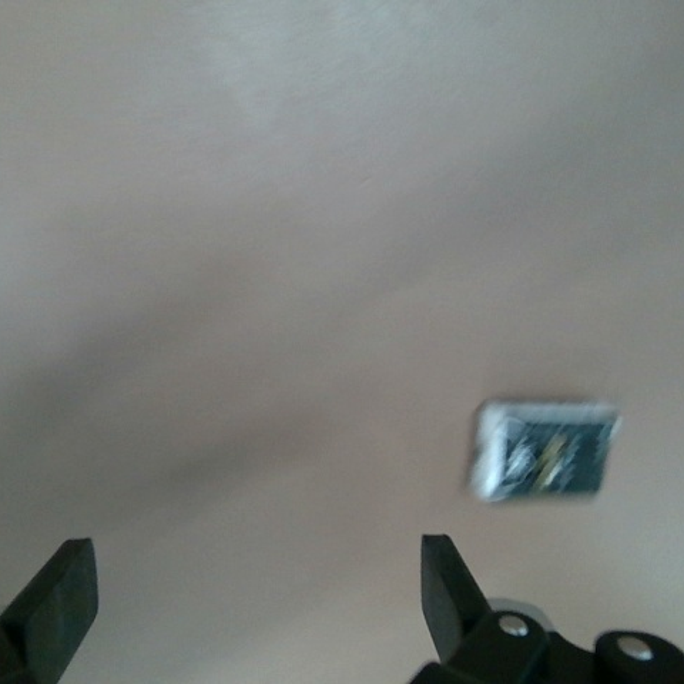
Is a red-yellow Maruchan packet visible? No.
